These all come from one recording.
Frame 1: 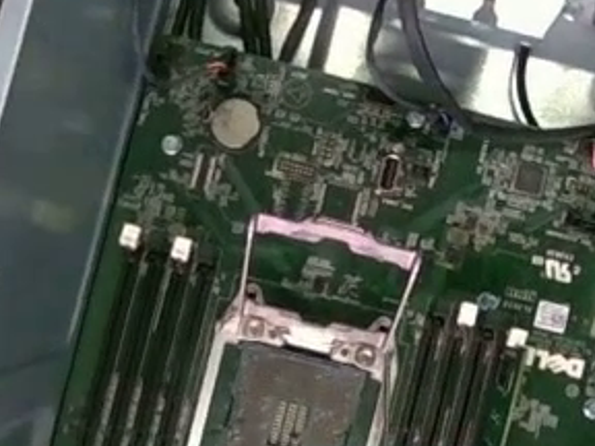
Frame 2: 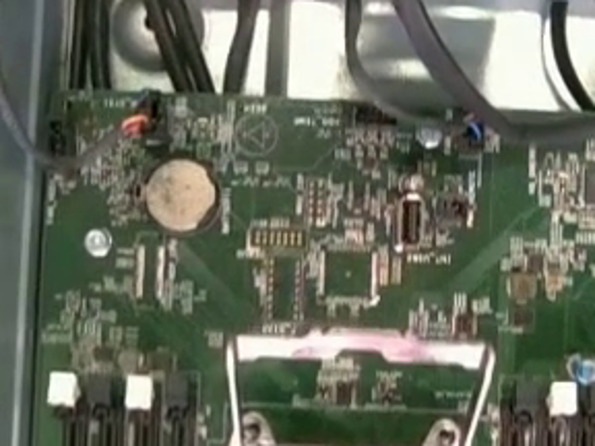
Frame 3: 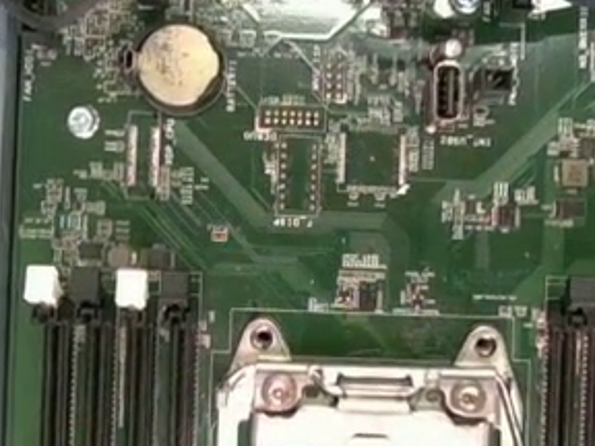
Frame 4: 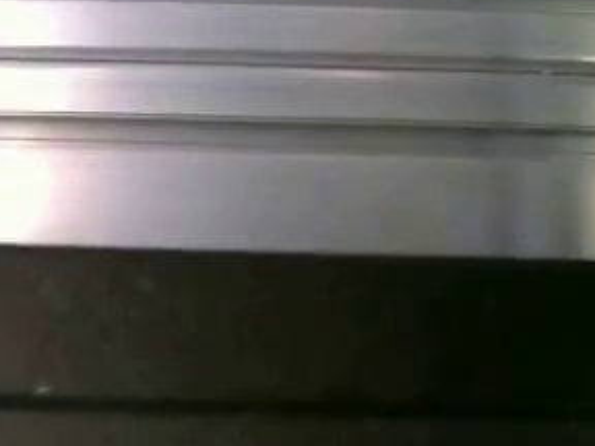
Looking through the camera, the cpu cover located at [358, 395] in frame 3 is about 197 mm away.
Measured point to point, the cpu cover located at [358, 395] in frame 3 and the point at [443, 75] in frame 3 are 80 mm apart.
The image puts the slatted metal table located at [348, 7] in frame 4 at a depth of 224 mm.
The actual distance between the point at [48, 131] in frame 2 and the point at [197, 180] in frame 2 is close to 45 mm.
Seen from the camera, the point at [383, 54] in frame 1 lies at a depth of 353 mm.
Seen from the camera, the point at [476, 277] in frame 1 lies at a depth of 334 mm.
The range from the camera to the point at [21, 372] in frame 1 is 284 mm.
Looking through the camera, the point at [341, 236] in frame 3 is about 205 mm away.
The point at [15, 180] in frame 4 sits 229 mm from the camera.
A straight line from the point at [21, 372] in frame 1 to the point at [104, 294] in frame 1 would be 59 mm long.
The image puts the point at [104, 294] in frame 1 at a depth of 336 mm.
